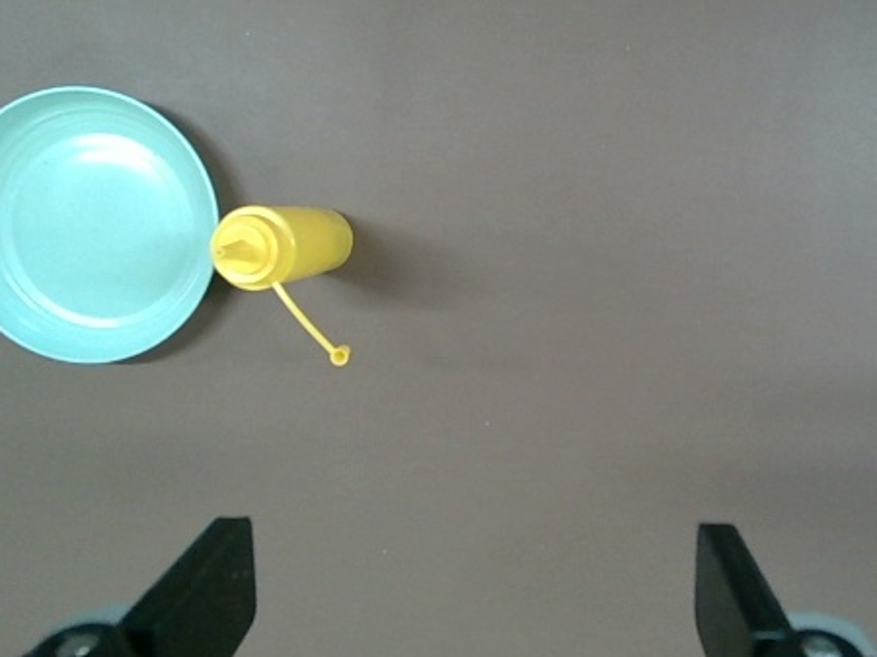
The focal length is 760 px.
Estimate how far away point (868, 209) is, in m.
0.551
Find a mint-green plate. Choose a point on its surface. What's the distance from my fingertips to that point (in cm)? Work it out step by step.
Where the fingertips would meet: pixel (481, 539), depth ≈ 16.4 cm
Mint-green plate: pixel (82, 211), depth ≈ 55.6 cm
Forward = object depth − fingertip depth = 55.6 − 16.4 = 39.2 cm
Right of the fingertips ≈ -32.2 cm
Down from the fingertips ≈ -9.9 cm
Distance = √(forward² + right² + down²) = √(39.2² + (-32.2)² + (-9.9)²) = 51.7 cm
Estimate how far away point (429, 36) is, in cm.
54.5
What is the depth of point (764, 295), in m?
0.557
